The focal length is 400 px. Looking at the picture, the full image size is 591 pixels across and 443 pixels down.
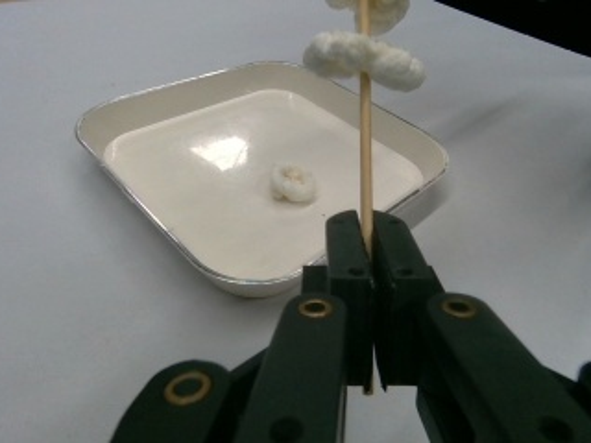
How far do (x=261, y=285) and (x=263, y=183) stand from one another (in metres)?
0.08

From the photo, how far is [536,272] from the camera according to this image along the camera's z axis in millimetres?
179

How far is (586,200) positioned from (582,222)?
24 millimetres

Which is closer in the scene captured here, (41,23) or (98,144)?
(98,144)

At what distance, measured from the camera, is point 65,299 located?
152mm

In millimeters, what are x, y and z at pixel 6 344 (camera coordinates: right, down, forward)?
(-96, 41, 138)

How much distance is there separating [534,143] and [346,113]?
133 mm

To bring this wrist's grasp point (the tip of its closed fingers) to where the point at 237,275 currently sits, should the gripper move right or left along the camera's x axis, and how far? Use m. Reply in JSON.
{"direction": "left", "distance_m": 0.040}

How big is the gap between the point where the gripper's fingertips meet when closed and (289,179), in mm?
87

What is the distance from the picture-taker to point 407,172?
0.22 metres

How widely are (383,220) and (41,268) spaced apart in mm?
141

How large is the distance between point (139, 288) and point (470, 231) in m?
0.15

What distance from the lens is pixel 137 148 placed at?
0.22 m

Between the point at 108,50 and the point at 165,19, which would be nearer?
the point at 108,50

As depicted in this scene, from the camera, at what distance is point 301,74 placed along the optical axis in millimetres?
271

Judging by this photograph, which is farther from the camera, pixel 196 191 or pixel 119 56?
pixel 119 56

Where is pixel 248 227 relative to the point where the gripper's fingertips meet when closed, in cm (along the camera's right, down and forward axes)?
(-3.8, -0.5, 7.0)

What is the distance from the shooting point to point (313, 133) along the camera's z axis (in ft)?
0.80

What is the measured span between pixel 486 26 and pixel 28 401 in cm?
52.4

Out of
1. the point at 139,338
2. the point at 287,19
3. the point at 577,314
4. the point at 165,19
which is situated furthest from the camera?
the point at 287,19

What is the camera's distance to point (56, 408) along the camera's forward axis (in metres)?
0.12

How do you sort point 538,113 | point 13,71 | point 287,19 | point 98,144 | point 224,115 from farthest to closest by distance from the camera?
point 287,19 → point 538,113 → point 13,71 → point 224,115 → point 98,144

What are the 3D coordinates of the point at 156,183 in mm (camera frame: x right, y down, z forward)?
(-68, -19, 200)

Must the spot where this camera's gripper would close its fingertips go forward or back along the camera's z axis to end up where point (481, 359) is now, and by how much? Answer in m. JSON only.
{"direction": "back", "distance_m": 0.066}

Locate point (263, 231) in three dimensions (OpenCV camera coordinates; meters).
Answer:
(-0.014, 0.005, 0.182)

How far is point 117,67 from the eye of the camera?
0.945 ft

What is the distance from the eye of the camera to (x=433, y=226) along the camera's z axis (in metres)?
0.20
